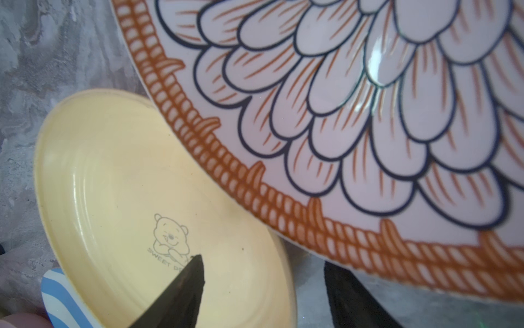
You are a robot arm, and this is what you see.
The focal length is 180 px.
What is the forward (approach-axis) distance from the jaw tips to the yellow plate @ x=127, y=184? Close to 5.1 cm.
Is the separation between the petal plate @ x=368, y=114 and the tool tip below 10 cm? yes
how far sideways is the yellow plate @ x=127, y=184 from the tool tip 10.1 cm to the left.
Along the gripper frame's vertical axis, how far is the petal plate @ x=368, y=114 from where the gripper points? The gripper should go 7.1 cm up.
